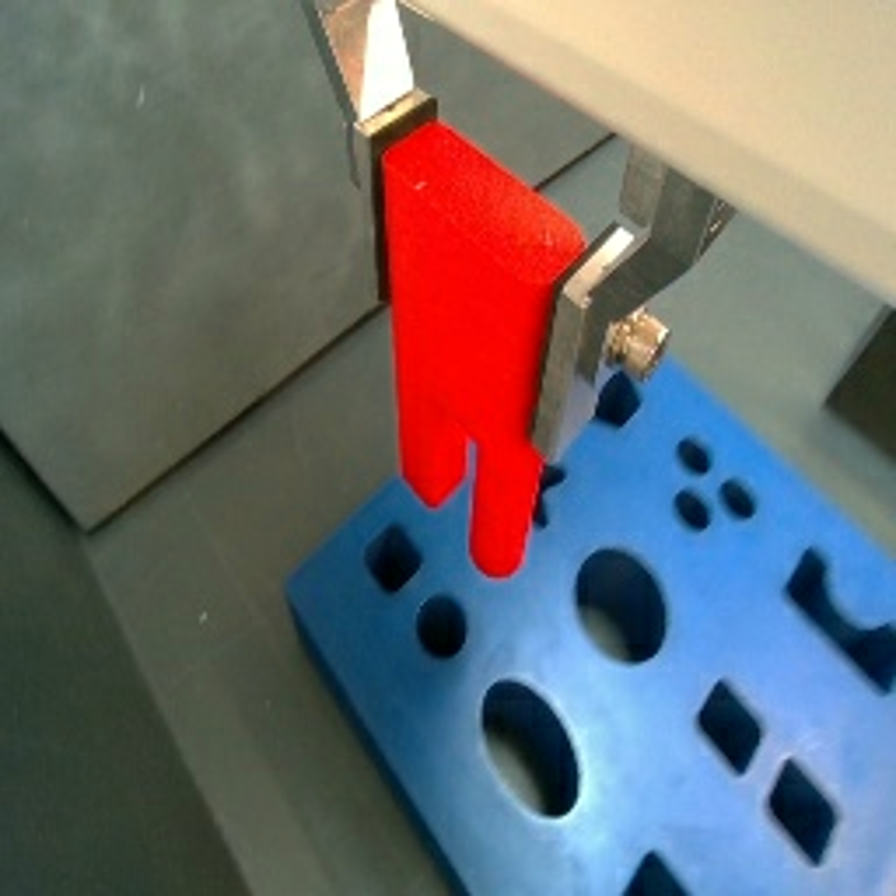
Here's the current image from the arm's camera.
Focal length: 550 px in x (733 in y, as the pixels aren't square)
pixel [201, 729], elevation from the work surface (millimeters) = 0
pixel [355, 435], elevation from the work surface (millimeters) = 0
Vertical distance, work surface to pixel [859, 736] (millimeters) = 49
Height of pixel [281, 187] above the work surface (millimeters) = 68
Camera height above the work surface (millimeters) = 279
